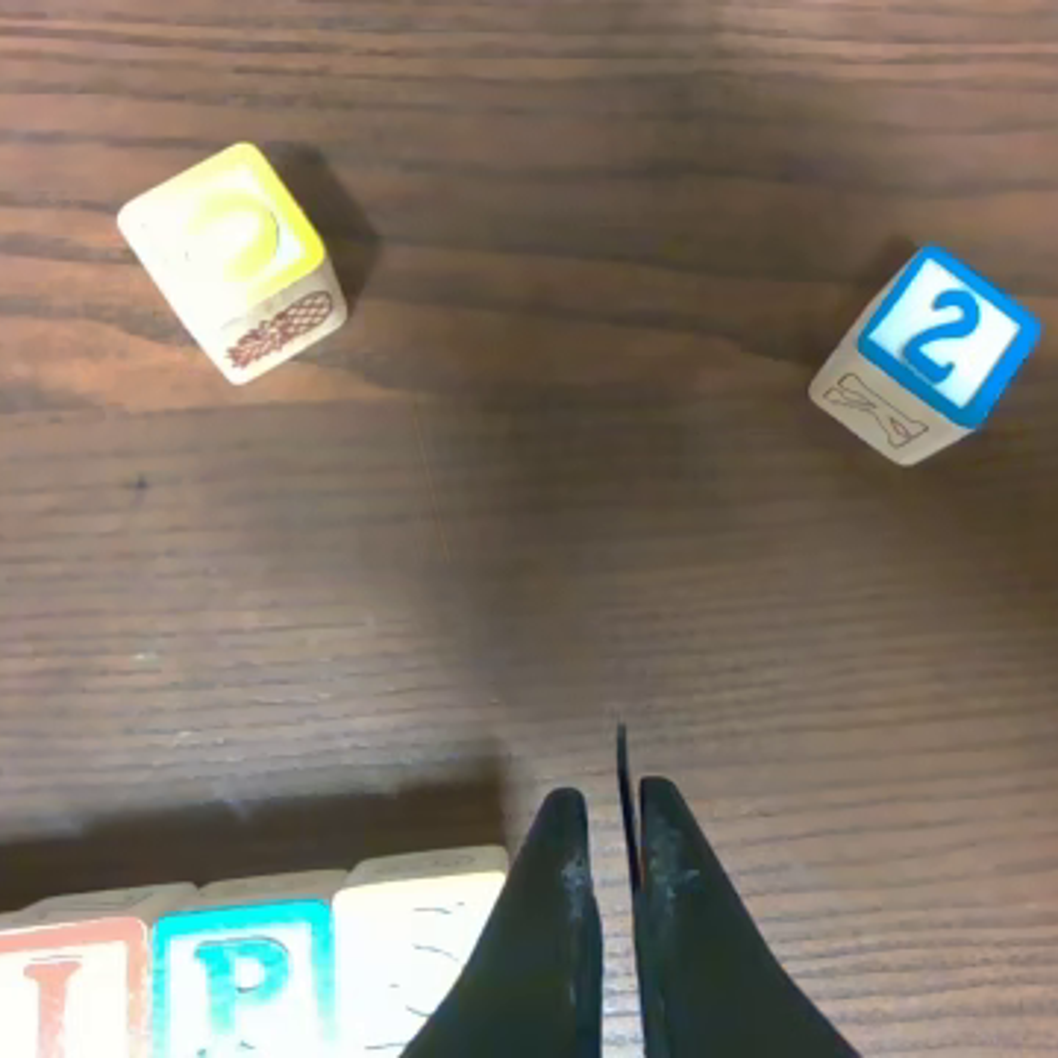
The pale-sided cube located at x=218, y=230 lies at roughly eighteen centimetres from the camera.
The true width of the pale-sided cube located at x=218, y=230 is three centimetres.
